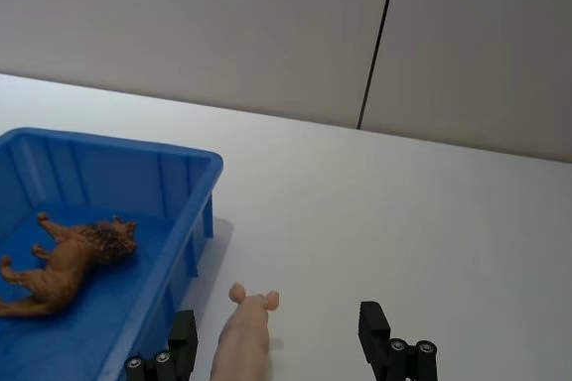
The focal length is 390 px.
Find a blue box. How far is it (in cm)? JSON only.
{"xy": [100, 143], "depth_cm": 31.1}
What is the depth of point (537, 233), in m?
0.38
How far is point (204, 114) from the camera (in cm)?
53.1
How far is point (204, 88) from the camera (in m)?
0.55
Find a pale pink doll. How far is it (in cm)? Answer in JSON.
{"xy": [243, 341], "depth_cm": 20.7}
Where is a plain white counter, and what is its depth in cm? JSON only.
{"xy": [397, 228], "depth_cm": 37.4}
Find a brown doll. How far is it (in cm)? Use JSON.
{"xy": [65, 262], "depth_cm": 26.6}
